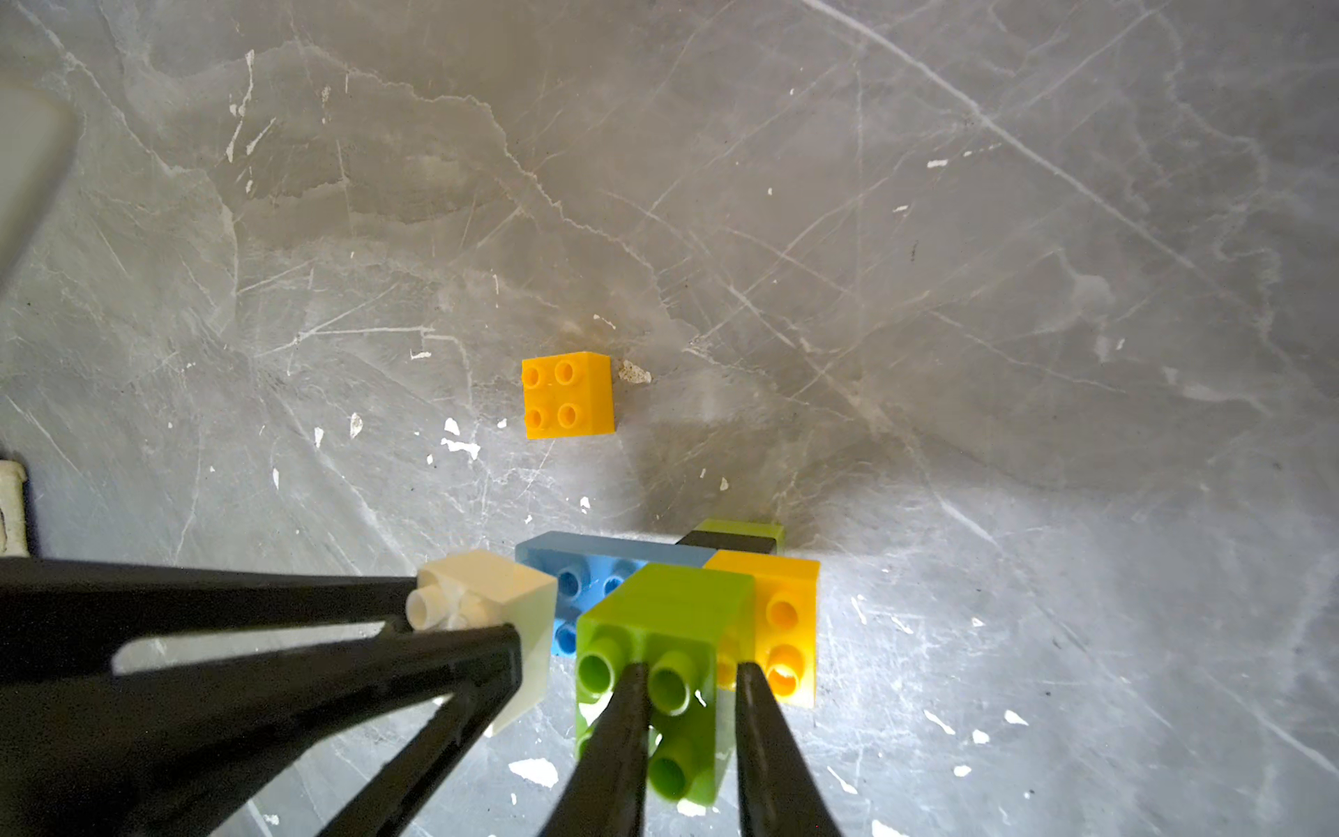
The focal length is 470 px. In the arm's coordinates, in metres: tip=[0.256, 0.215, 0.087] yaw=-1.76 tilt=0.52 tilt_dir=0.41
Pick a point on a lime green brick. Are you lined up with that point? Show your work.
Lime green brick: pixel (676, 620)
Spot straight below the gripper: (690, 686)
Error right in the image: about -0.002 m
Error up in the image: about 0.014 m
Image right, in the arm's axes = (cos(yaw), sin(yaw)) = (cos(-1.76), sin(-1.76)) = (-0.188, -0.982)
Image up, in the arm's axes = (-sin(yaw), cos(yaw)) = (0.982, -0.188)
Move = error right * image right + error up * image up = -0.002 * (-0.188, -0.982) + 0.014 * (0.982, -0.188) = (0.014, -0.001) m
Target = tip + move = (0.256, 0.215) + (0.014, -0.001) = (0.270, 0.214) m
Length of the move = sqrt(0.014^2 + (-0.001)^2) = 0.014 m
Lined up (within 0.02 m)? 0.014 < 0.02, so yes
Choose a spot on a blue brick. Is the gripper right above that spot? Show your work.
Blue brick: pixel (593, 562)
Spot straight below the gripper: (690, 686)
Error right in the image: about -0.040 m
Error up in the image: about 0.010 m
Image right, in the arm's axes = (cos(yaw), sin(yaw)) = (cos(-1.76), sin(-1.76)) = (-0.188, -0.982)
Image up, in the arm's axes = (-sin(yaw), cos(yaw)) = (0.982, -0.188)
Move = error right * image right + error up * image up = -0.040 * (-0.188, -0.982) + 0.010 * (0.982, -0.188) = (0.017, 0.037) m
Target = tip + move = (0.256, 0.215) + (0.017, 0.037) = (0.273, 0.252) m
Length of the move = sqrt(0.017^2 + 0.037^2) = 0.041 m
Lined up (within 0.02 m)? 0.041 >= 0.02, so no
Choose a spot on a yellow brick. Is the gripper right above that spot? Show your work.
Yellow brick: pixel (569, 381)
Spot straight below the gripper: (690, 686)
Error right in the image: about -0.067 m
Error up in the image: about 0.059 m
Image right, in the arm's axes = (cos(yaw), sin(yaw)) = (cos(-1.76), sin(-1.76)) = (-0.188, -0.982)
Image up, in the arm's axes = (-sin(yaw), cos(yaw)) = (0.982, -0.188)
Move = error right * image right + error up * image up = -0.067 * (-0.188, -0.982) + 0.059 * (0.982, -0.188) = (0.071, 0.055) m
Target = tip + move = (0.256, 0.215) + (0.071, 0.055) = (0.327, 0.270) m
Length of the move = sqrt(0.071^2 + 0.055^2) = 0.090 m
Lined up (within 0.02 m)? 0.090 >= 0.02, so no
